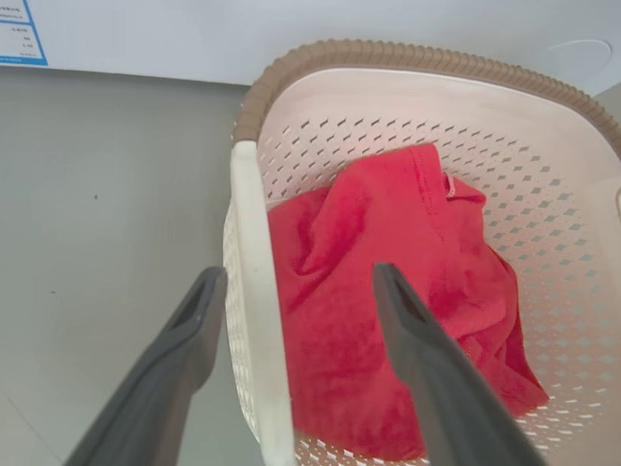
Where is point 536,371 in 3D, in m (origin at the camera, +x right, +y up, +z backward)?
(0.191, -0.118, -0.308)

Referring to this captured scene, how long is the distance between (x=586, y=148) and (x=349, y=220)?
17.9 centimetres

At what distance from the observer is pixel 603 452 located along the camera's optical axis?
22.1cm

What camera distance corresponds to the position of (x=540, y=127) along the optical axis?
25.0 centimetres

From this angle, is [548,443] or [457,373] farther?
[548,443]

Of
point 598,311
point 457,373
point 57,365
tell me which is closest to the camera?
point 457,373

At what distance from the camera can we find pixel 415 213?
0.760ft

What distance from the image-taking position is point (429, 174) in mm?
237

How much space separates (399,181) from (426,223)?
0.104ft

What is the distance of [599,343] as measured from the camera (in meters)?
0.278

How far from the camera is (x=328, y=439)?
222mm

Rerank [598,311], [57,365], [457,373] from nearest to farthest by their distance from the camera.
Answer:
[457,373]
[57,365]
[598,311]

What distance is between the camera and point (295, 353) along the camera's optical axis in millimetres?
227

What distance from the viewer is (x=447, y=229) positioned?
0.232m

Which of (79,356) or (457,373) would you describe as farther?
(79,356)

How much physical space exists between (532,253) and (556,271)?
0.023 m

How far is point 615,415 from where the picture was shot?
0.803 ft

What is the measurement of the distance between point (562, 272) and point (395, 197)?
0.575ft

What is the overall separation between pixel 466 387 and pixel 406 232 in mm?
166

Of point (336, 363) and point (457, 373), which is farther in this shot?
point (336, 363)

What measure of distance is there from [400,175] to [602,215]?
0.546ft

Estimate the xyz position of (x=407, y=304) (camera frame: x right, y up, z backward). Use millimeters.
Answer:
(23, -17, -88)

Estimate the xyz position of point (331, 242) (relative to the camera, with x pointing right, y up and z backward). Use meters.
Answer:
(0.013, -0.006, -0.237)
